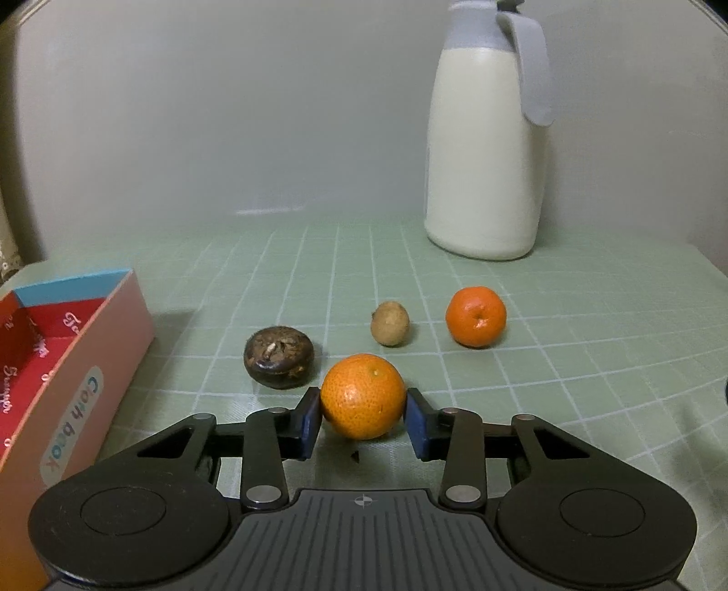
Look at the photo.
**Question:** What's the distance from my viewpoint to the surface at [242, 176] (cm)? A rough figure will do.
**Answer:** Roughly 39 cm

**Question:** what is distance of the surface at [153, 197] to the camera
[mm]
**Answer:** Roughly 398 mm

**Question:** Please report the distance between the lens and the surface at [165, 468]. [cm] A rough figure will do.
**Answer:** Roughly 6 cm

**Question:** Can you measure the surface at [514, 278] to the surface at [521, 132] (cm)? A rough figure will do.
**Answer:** Roughly 13 cm

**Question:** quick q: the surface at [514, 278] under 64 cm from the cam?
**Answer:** Yes

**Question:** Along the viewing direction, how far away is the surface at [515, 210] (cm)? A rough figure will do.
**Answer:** Roughly 28 cm

